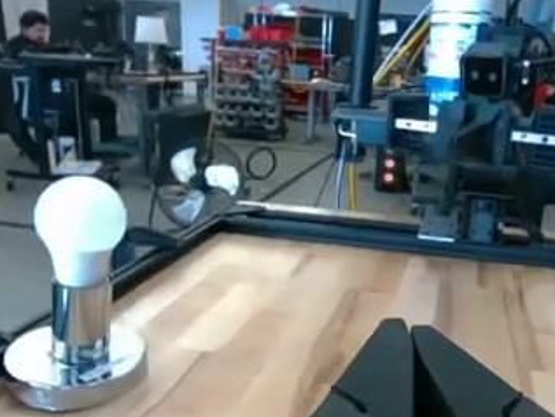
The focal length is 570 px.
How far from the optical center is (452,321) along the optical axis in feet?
1.395

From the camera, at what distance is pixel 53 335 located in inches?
14.58

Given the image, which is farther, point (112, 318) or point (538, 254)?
point (538, 254)

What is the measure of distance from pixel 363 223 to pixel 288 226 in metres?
0.083

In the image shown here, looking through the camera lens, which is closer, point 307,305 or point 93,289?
point 93,289

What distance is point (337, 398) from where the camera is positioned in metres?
0.072

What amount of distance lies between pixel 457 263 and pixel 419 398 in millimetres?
468

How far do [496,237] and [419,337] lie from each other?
501 mm

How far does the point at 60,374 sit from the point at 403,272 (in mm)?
292

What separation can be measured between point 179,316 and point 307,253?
0.505 ft

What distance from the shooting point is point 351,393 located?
0.239ft

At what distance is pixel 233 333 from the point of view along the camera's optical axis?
416 millimetres

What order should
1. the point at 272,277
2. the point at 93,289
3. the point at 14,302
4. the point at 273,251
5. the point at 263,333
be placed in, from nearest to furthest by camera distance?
the point at 93,289, the point at 263,333, the point at 272,277, the point at 273,251, the point at 14,302

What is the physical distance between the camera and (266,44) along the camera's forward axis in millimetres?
3789

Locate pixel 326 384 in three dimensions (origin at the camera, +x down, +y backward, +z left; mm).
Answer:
(112, -355, -31)

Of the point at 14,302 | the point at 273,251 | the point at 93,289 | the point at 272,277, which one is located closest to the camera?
the point at 93,289

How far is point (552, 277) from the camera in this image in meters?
0.495

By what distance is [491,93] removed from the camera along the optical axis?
500 millimetres

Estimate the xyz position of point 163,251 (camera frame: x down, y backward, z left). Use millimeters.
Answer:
(40, -536, 101)

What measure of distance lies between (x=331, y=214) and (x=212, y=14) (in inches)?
138.57

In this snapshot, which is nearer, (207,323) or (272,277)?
(207,323)

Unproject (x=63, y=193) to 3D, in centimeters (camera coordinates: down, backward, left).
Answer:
(-0.8, -36.1, 12.5)

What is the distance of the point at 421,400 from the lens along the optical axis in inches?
3.20
